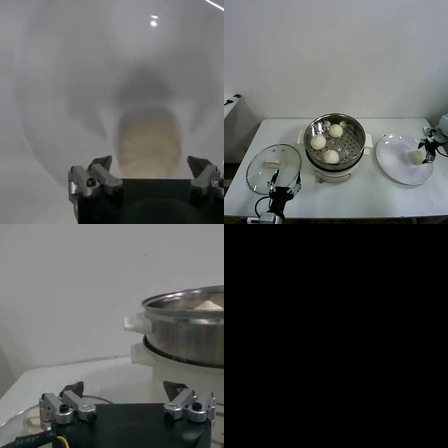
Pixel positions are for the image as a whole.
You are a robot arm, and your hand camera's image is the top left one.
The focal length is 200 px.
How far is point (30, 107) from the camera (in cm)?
24.1
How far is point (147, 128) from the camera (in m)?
0.26
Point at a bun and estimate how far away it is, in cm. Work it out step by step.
Pixel: (148, 146)
Edges: (117, 142), (181, 142)
Size in the image = 181 − 117 = 64 px
True size ≈ 8.5 cm
Depth = focal length × true size ÷ size in the image = 200 × 8.5 ÷ 64 = 26.6 cm
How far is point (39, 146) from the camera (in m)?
0.24
